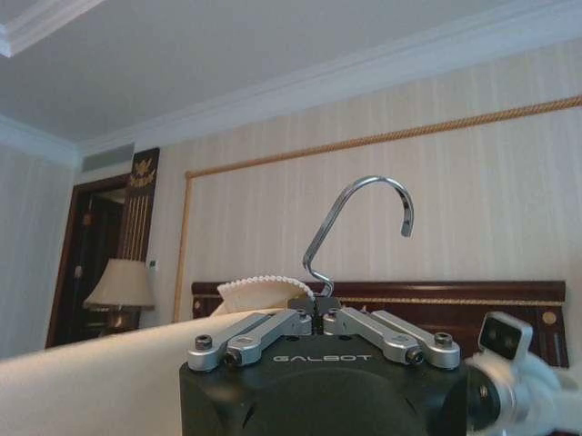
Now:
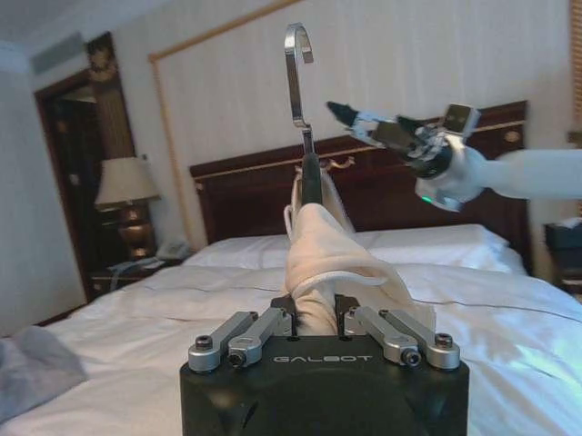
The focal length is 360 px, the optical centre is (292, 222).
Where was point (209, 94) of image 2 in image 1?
[232, 216]
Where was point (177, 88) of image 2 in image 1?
[204, 205]
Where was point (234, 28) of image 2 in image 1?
[270, 163]
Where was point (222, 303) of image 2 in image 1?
out of view
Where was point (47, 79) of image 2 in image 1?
[91, 176]
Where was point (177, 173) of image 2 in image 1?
[180, 286]
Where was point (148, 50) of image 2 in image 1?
[187, 168]
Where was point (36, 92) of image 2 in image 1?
[77, 185]
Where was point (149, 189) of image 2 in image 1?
[146, 297]
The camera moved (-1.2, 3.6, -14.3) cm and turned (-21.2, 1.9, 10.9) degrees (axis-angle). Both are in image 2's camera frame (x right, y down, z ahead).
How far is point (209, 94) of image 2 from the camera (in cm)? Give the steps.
Same point in image 1: (232, 216)
Lens distortion: small
With the camera's turn undone = (232, 216) rotated by (21.2, -1.9, -10.9) degrees = (201, 90)
Shift in x = 201 − 209 = -8 px, too small to triangulate
Estimated depth ≈ 232.1 cm
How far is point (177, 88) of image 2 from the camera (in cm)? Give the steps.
Same point in image 1: (204, 205)
Lens distortion: small
With the camera's turn undone = (204, 205) rotated by (21.2, -1.9, -10.9) degrees = (168, 83)
Shift in x = 168 − 177 = -9 px, too small to triangulate
Estimated depth ≈ 242.9 cm
